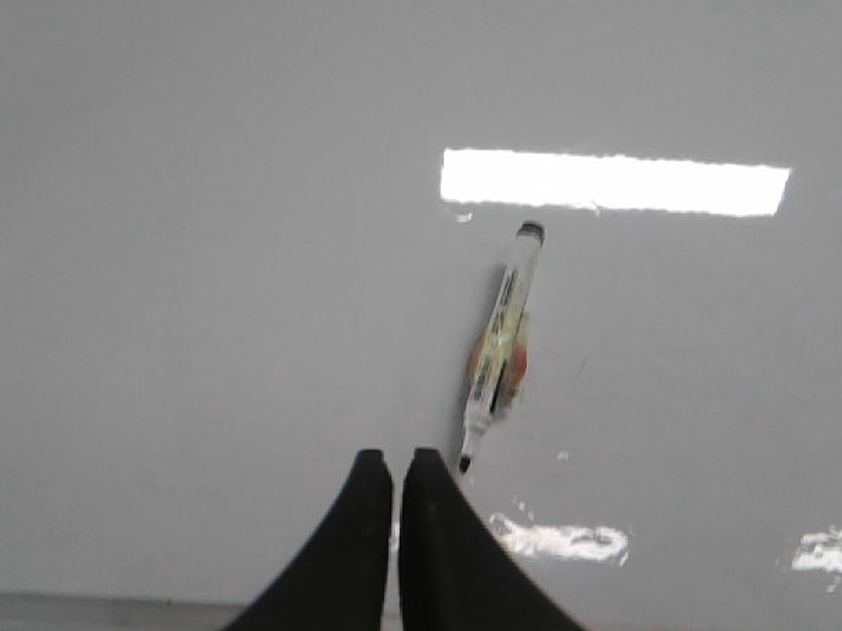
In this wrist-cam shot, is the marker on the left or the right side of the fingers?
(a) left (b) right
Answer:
(b) right
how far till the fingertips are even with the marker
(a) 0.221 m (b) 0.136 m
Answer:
(a) 0.221 m
